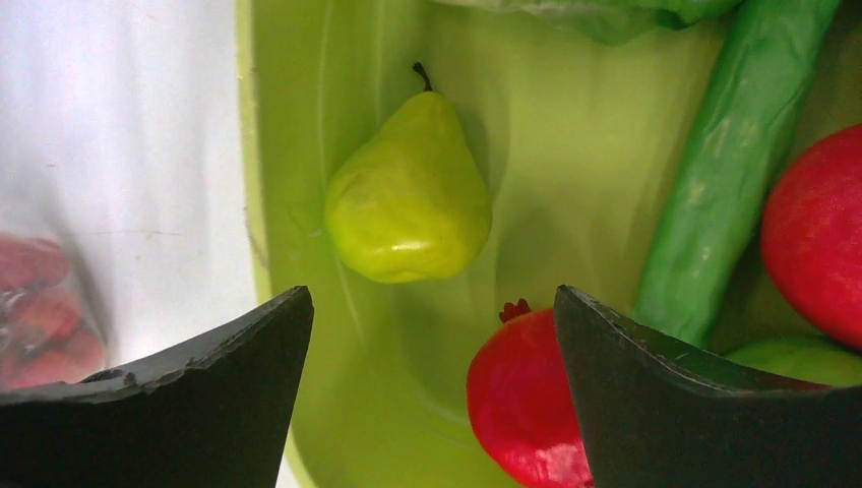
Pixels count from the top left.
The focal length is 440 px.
(1) What distance lies between the pear located at <408, 198> and the tips of the gripper?
[a] 1.7 inches [b] 3.5 inches
Solution: [a]
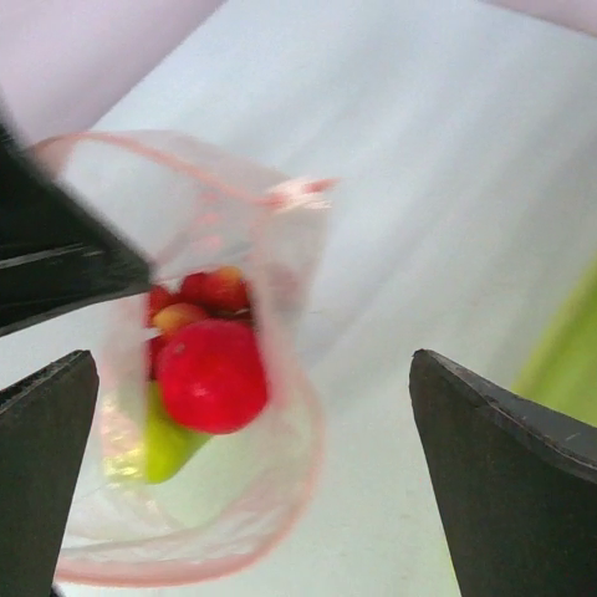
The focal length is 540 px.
(2) What distance lies between the round red toy fruit located at <212, 370> and the tips of the gripper?
[a] 7.0 inches [b] 4.9 inches
Solution: [a]
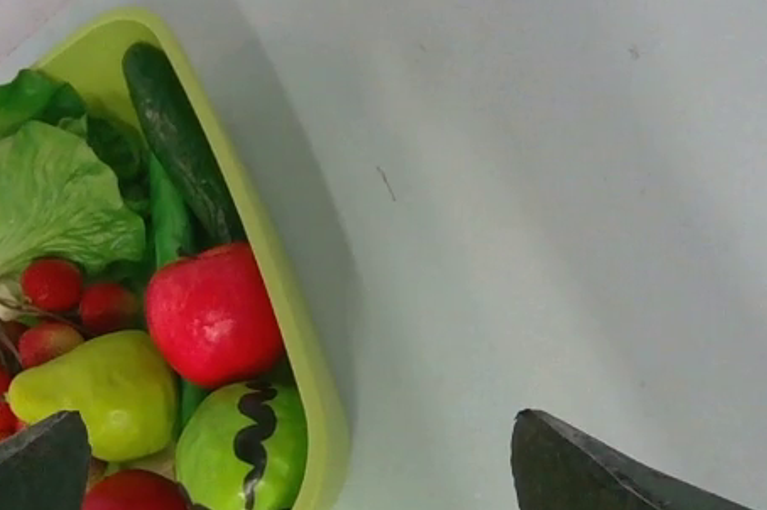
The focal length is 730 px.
(3) What distance lies between the dark cucumber located at <168, 122> and the tips of the gripper?
[a] 47.1 inches [b] 30.5 inches [c] 19.8 inches [d] 12.8 inches
Solution: [d]
